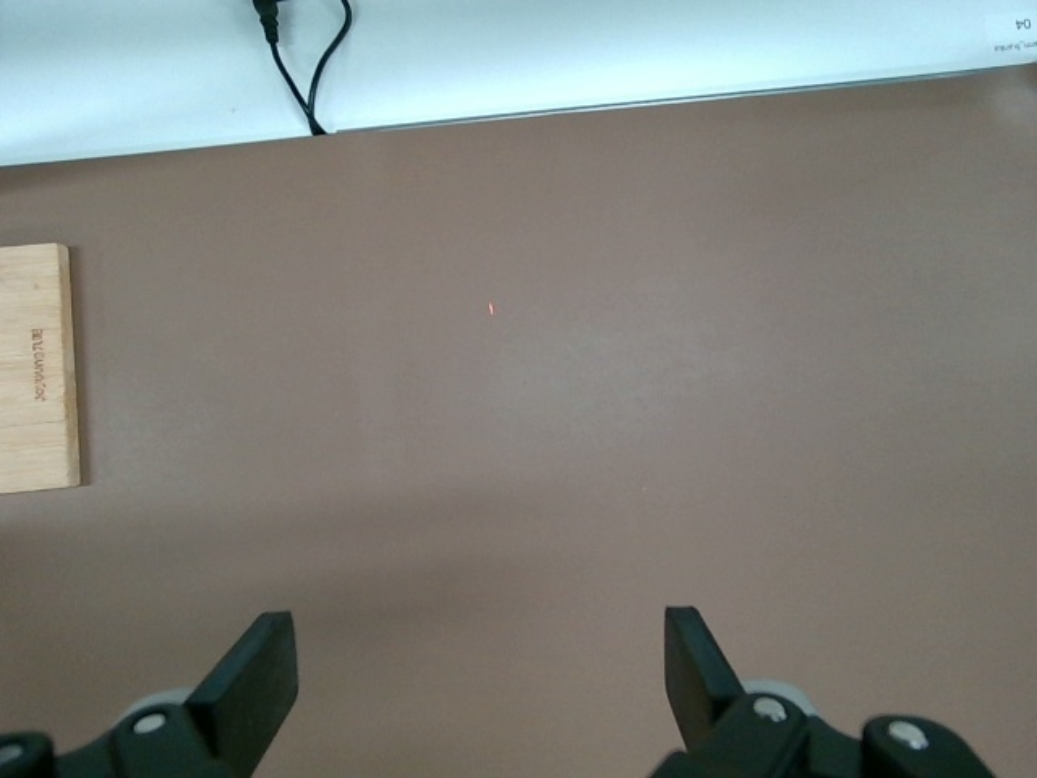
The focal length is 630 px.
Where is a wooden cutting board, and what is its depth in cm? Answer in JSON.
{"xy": [38, 363], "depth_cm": 59.5}
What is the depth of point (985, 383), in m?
0.62
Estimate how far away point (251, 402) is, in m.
0.61
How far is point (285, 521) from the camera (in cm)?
60.8
